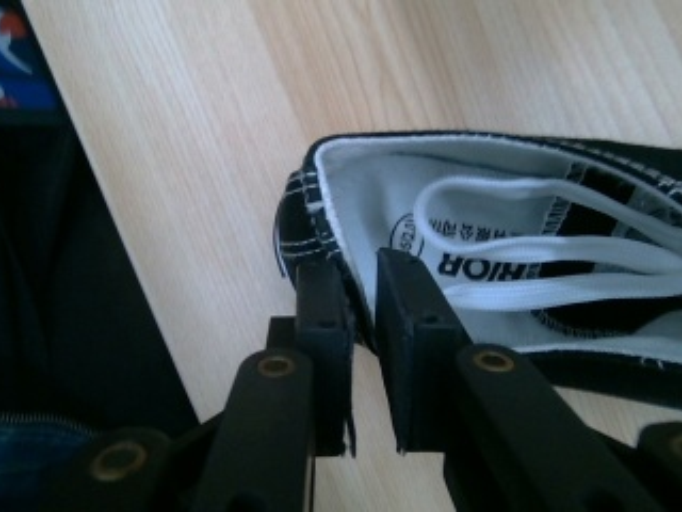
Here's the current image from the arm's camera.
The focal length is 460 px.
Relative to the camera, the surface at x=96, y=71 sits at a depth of 17.6 cm.
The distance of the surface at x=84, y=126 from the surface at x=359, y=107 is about 10.8 cm.
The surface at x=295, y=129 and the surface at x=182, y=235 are 6.0 cm apart.
